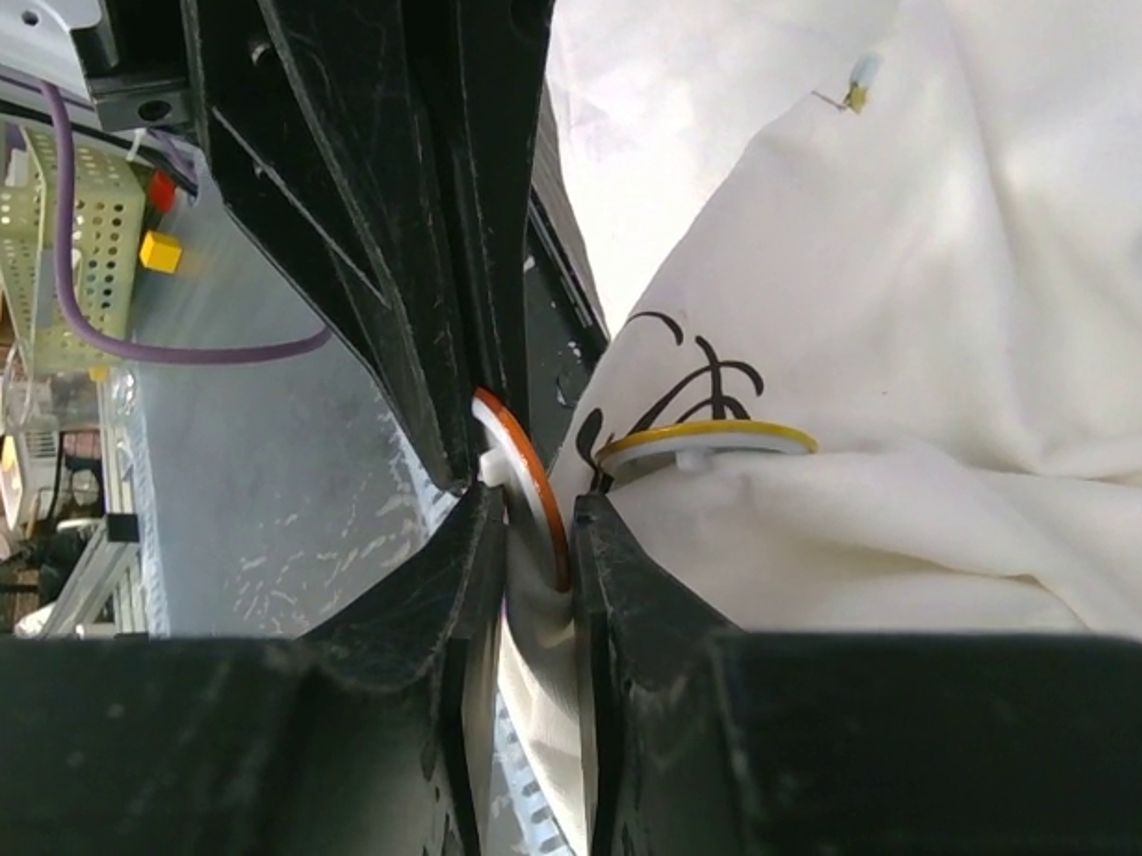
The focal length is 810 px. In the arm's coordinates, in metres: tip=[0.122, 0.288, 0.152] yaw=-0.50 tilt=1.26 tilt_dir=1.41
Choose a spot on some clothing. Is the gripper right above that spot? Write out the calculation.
Clothing: at (992, 270)
Spot straight below the gripper: (647, 517)
Error right in the image ≈ 0.053 m
Error up in the image ≈ 0.064 m
Image right, in the arm's axes = (cos(yaw), sin(yaw)) = (cos(-0.50), sin(-0.50)) = (0.878, -0.479)
Image up, in the arm's axes = (-sin(yaw), cos(yaw)) = (0.479, 0.878)
Move = error right * image right + error up * image up = 0.053 * (0.878, -0.479) + 0.064 * (0.479, 0.878) = (0.077, 0.031) m
New position = tip + move = (0.122, 0.288) + (0.077, 0.031) = (0.199, 0.319) m
Distance to move = sqrt(0.077^2 + 0.031^2) = 0.083 m
Lined up (within 0.02 m)? 0.083 >= 0.02, so no
